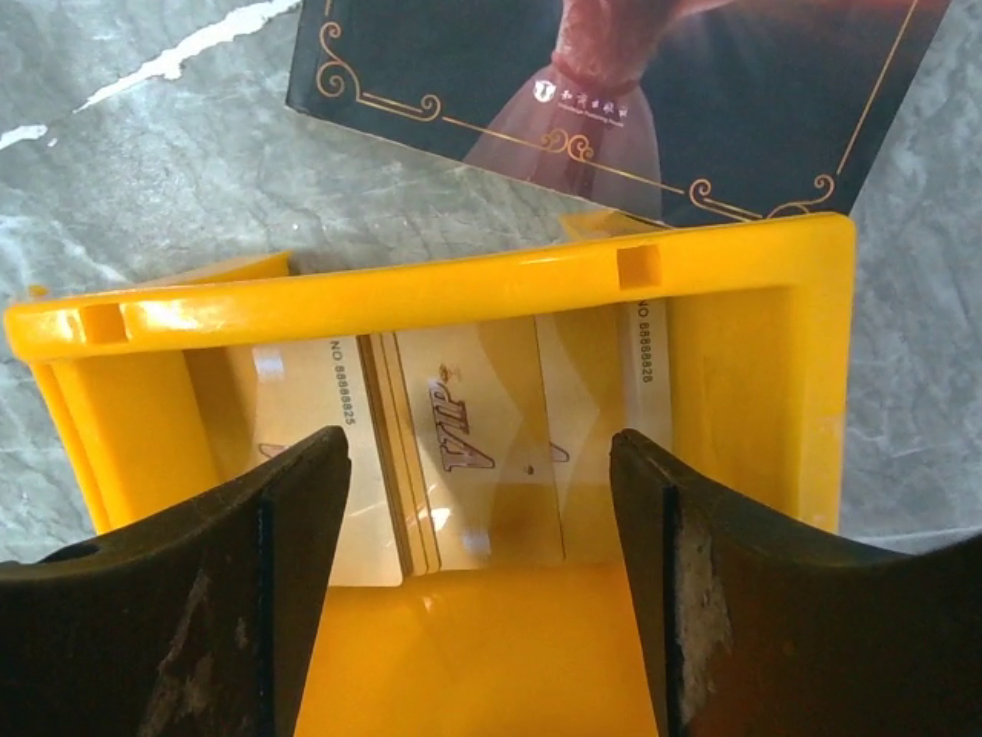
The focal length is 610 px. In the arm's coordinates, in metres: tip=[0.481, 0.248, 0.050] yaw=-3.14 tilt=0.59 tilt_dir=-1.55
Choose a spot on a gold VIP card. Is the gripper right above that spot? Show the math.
Gold VIP card: at (476, 392)
Where the gripper would land: (492, 400)
Gap right in the image: about -0.004 m
Gap up in the image: about 0.002 m
Image right, in the arm's axes = (cos(yaw), sin(yaw)) = (cos(-3.14), sin(-3.14)) = (-1.000, -0.002)
Image up, in the arm's axes = (-sin(yaw), cos(yaw)) = (0.002, -1.000)
Move = gap right * image right + gap up * image up = -0.004 * (-1.000, -0.002) + 0.002 * (0.002, -1.000) = (0.004, -0.002) m
Goal = tip + move = (0.481, 0.248) + (0.004, -0.002) = (0.485, 0.246) m
Length of the move = sqrt(0.004^2 + (-0.002)^2) = 0.004 m
Lined up (within 0.02 m)? 0.004 < 0.02, so yes
